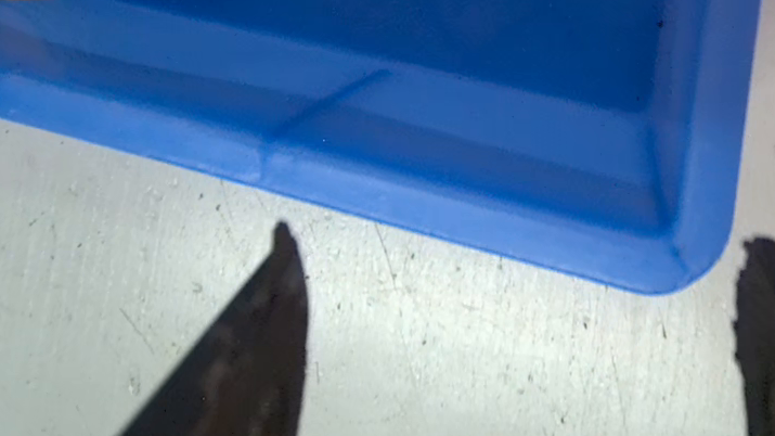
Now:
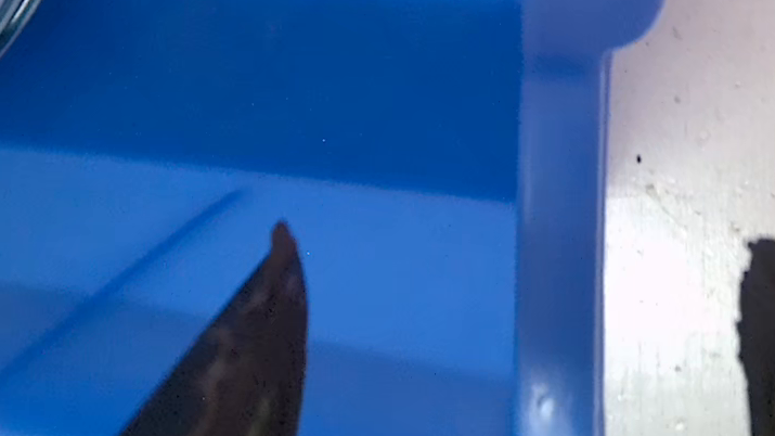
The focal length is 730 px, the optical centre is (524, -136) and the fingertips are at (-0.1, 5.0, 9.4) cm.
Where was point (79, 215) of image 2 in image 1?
[278, 61]
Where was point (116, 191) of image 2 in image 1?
[306, 50]
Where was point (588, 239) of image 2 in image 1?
[745, 61]
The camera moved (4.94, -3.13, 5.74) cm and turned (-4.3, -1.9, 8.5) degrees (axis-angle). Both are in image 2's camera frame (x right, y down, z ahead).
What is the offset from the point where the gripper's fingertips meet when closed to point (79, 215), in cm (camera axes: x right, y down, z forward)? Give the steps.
Match in image 1: (278, 61)
Lens distortion: small
With the camera's turn undone = (278, 61) rotated by (4.3, 1.9, -8.5) degrees = (336, 33)
Shift in x = 336 − 79 = 257 px
Pixels from centre = 336 − 524 = -188 px
Depth = (focal length × move right − pixels from centre × move ahead) ÷ shift = (730 × 4.94 − (-188) × 5.74) ÷ 257 = (3606.2 − (-1079.12)) ÷ 257 = 4685.32 ÷ 257 = 18.2 cm
Right of the camera ≈ -11.1 cm
Down from the camera ≈ 8.2 cm
Offset = (right, down, depth) − fingertips = (-11.1, 8.2, 18.2) − (-0.1, 5.0, 9.4) = (-11.0, 3.2, 8.8) cm
Would the fingertips close on that exact spot? no
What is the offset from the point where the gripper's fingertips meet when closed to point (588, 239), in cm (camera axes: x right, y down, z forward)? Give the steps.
Match in image 1: (745, 61)
Lens distortion: small
With the camera's turn undone = (745, 61) rotated by (4.3, 1.9, -8.5) degrees = (791, -31)
Shift in y = -31 − 239 = -270 px
Pixels from centre = -31 − (-136) = 105 px
Depth = (focal length × move down − pixels from centre × move ahead) ÷ shift = (730 × (-3.13) − 105 × 5.74) ÷ (-270) = (-2284.9 − 602.7) ÷ (-270) = -2887.6 ÷ (-270) = 10.7 cm
Right of the camera ≈ 0.9 cm
Down from the camera ≈ 5.1 cm
Offset = (right, down, depth) − fingertips = (0.9, 5.1, 10.7) − (-0.1, 5.0, 9.4) = (1.0, 0.1, 1.3) cm
Would the fingertips close on that exact spot? maybe
